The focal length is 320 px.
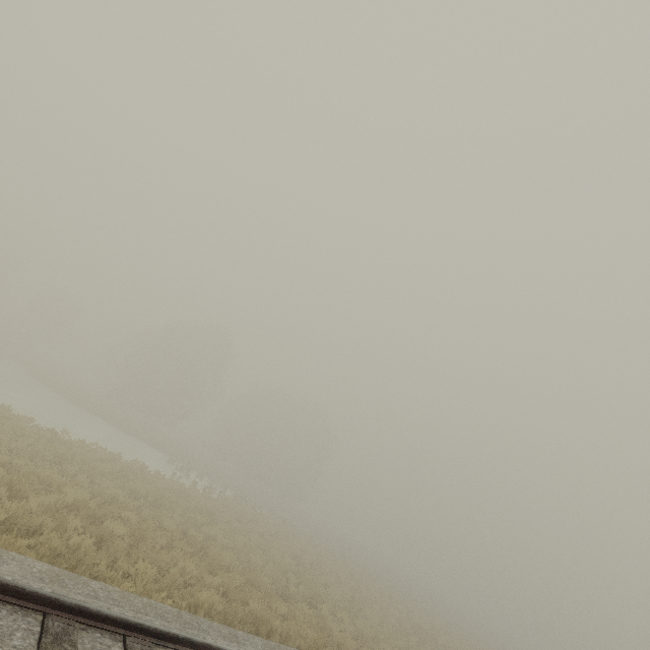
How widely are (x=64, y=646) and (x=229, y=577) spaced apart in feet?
26.0

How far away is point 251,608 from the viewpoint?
934 cm

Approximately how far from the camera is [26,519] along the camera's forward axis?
696 centimetres

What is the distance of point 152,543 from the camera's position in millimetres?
10055

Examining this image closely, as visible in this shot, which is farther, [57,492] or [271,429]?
[271,429]

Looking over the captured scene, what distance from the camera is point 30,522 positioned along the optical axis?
24.3 ft

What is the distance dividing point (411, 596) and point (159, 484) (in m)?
31.5

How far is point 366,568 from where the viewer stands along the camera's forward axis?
3434cm

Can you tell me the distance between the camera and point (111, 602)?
5988 millimetres

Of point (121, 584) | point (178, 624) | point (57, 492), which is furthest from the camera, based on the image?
point (57, 492)

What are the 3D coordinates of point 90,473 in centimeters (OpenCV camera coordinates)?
(-958, 609, 1330)

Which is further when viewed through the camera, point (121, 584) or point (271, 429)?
point (271, 429)

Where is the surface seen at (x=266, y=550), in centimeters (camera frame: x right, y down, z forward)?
(-308, 1192, 1714)

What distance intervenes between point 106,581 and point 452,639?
2602cm

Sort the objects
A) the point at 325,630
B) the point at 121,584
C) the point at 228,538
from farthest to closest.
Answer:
the point at 228,538
the point at 325,630
the point at 121,584

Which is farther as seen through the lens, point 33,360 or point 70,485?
point 33,360
